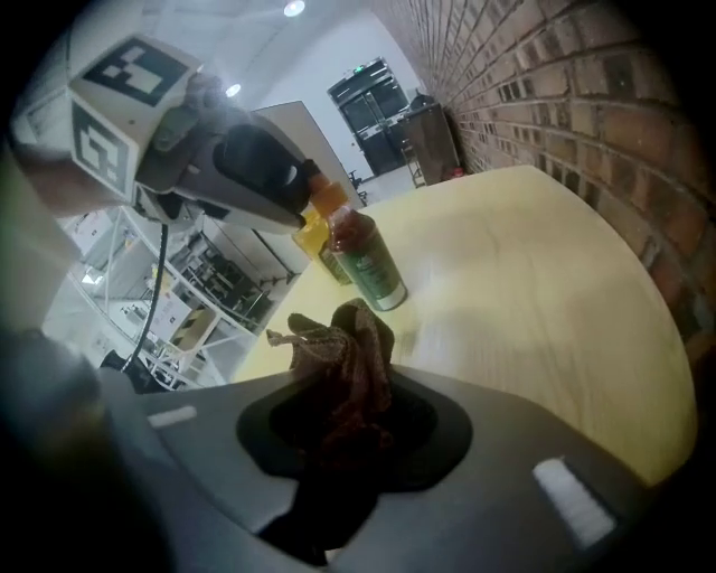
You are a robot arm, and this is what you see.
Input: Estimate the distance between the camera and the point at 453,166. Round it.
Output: about 5 feet
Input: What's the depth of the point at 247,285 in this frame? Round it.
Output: about 7 feet
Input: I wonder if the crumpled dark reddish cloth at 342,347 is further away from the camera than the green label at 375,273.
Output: no
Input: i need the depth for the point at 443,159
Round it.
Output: about 5 feet
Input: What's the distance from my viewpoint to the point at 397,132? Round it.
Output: about 12 feet
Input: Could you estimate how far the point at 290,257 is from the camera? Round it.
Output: about 7 feet
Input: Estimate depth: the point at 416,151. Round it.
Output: about 5 feet
